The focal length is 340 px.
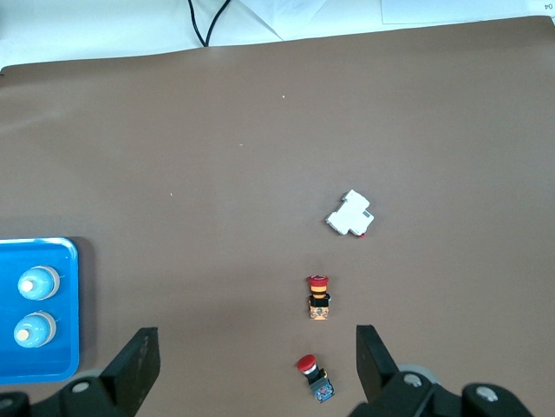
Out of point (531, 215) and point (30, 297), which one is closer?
point (30, 297)

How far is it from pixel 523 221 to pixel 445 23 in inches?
16.85

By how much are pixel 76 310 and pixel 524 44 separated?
1016 millimetres

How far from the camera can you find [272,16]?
67.4 centimetres

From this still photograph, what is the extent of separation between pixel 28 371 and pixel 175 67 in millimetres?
652

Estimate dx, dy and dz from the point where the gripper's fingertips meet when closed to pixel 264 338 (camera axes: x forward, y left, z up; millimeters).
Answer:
(481, 17, -187)

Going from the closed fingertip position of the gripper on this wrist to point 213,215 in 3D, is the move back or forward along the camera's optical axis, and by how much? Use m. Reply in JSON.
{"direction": "forward", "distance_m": 0.492}

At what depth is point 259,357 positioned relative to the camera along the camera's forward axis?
0.64 meters

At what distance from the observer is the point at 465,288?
2.138ft

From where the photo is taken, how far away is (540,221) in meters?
0.66

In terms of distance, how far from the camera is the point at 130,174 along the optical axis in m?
0.66

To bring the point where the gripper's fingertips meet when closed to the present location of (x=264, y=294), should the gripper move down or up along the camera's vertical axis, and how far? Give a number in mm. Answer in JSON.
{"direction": "down", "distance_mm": 103}

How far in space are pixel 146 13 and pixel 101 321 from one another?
0.61 m

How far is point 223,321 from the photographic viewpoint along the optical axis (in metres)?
0.65

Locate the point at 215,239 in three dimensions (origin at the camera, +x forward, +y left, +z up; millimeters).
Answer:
(653, 124, -57)

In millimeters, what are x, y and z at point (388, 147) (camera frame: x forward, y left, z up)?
(664, -217, 124)

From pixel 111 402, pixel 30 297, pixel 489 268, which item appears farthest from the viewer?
pixel 489 268

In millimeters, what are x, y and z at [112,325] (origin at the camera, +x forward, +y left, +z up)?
(644, 323, -223)

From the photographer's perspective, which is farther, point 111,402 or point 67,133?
point 67,133

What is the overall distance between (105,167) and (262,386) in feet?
1.72

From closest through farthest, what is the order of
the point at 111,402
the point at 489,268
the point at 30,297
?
the point at 111,402 → the point at 30,297 → the point at 489,268

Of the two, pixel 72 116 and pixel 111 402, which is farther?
pixel 72 116

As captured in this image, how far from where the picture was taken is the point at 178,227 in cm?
65.4

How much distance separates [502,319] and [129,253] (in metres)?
0.74

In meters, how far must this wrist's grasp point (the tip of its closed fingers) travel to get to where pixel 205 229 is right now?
0.51

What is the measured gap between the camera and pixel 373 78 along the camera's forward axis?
26.39 inches

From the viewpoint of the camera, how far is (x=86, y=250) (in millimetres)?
650
